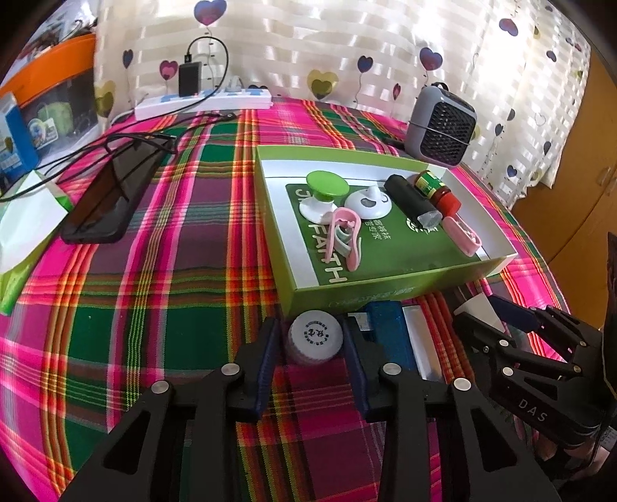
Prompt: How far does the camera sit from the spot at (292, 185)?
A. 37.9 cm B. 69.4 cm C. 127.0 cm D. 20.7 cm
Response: D. 20.7 cm

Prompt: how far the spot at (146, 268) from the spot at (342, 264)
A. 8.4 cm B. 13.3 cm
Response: B. 13.3 cm

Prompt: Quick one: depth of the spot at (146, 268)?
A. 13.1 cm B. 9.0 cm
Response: A. 13.1 cm

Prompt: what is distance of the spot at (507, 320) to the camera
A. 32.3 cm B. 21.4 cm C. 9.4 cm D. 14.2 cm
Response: D. 14.2 cm

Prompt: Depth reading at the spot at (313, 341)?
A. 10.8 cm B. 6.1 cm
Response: A. 10.8 cm

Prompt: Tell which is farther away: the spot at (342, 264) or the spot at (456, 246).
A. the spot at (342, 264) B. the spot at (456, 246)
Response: B. the spot at (456, 246)

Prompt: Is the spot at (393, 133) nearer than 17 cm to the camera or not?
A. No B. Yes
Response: A. No

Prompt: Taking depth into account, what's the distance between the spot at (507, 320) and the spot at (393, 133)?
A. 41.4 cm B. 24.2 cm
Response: A. 41.4 cm

